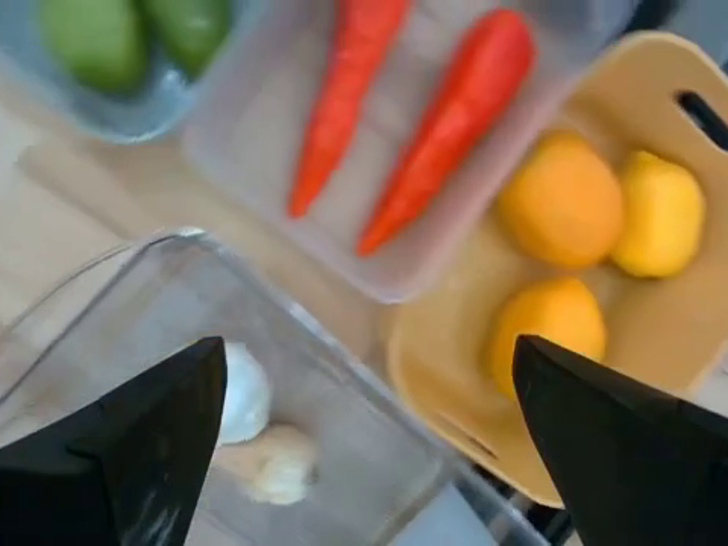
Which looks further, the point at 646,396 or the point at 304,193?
the point at 304,193

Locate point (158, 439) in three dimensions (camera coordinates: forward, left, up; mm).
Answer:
(71, 31, -25)

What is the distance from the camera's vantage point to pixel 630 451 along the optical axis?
7.4 centimetres

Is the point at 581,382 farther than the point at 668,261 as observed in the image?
No

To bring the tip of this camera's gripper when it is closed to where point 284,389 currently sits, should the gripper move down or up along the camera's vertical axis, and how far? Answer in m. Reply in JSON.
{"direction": "down", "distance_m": 0.049}

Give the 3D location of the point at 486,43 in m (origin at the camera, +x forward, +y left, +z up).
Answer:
(0.250, -0.060, 0.114)

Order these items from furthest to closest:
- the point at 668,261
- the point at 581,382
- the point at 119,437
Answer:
the point at 668,261 > the point at 581,382 > the point at 119,437

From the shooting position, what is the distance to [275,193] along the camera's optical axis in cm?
26.9

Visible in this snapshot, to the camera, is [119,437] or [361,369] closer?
[119,437]

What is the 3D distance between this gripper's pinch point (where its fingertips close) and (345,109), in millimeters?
174

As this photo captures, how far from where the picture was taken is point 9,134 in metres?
0.235

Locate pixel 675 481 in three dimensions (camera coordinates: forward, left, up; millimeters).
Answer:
(67, -40, -27)

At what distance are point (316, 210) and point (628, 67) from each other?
6.60 inches

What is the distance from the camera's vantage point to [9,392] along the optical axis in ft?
0.819

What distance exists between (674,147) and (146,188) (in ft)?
0.947

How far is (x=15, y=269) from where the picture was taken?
0.244 m

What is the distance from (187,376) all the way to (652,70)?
0.256 m

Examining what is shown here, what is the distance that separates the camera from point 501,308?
1.006 ft

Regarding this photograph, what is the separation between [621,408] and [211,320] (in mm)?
231

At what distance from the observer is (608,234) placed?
26.7cm

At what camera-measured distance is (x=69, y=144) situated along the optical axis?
0.794 feet

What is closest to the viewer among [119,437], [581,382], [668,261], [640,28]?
[119,437]

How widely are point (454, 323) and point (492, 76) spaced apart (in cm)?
13.9

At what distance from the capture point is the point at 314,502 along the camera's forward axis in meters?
0.303

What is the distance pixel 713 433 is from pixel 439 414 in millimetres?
185

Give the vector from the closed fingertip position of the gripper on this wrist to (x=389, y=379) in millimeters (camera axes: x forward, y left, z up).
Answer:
(194, -12, -46)

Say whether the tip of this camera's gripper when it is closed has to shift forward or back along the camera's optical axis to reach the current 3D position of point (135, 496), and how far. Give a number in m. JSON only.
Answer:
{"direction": "back", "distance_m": 0.045}
